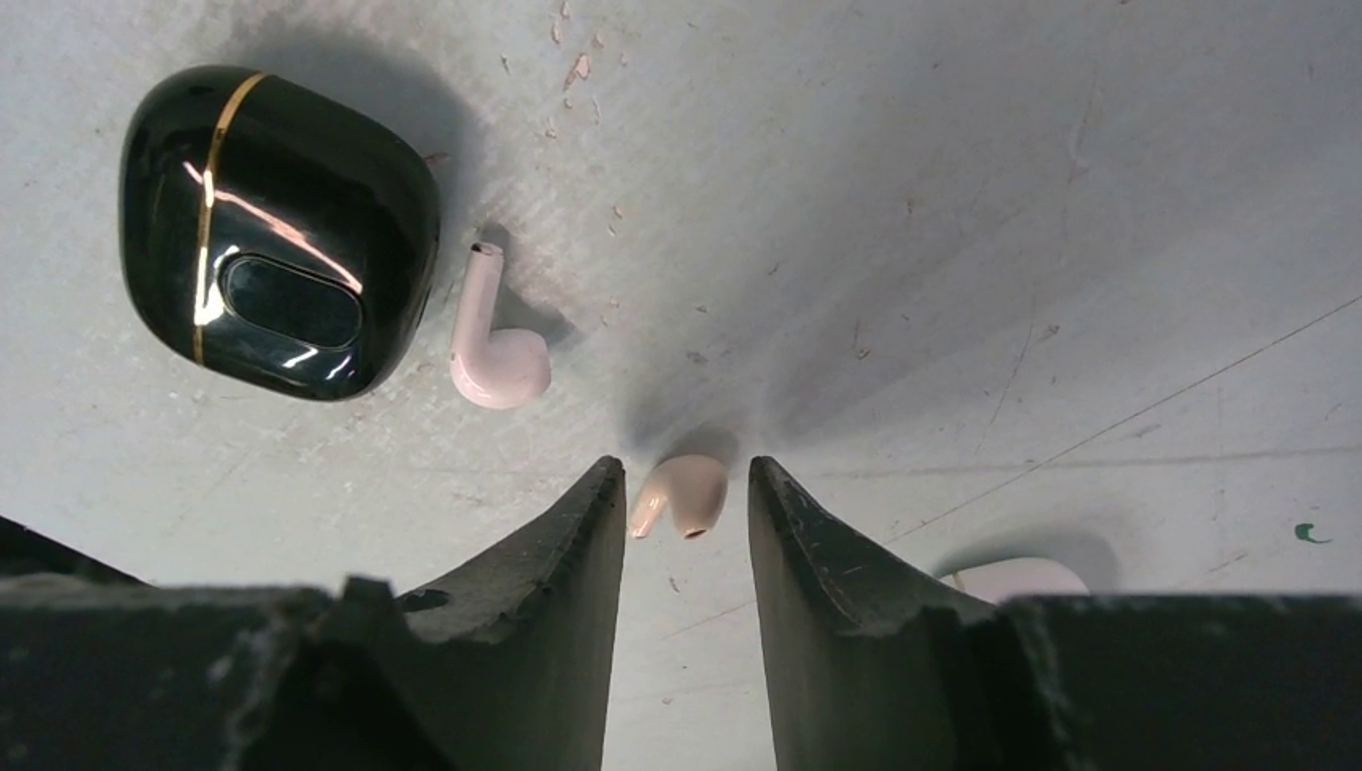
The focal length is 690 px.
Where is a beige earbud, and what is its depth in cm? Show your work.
Position in the image: (688, 481)
Edges: (677, 527), (679, 456)
Apparent size = √((679 - 677)² + (527 - 456)²) = 71 px
Actual size ≈ 1.5 cm
Depth = focal length · actual size / apparent size = 690 · 1.5 / 71 = 14.6 cm
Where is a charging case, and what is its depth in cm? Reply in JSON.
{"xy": [281, 196], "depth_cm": 9.6}
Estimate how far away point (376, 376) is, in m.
0.121
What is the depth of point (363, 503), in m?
0.168
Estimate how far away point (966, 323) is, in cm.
13.5
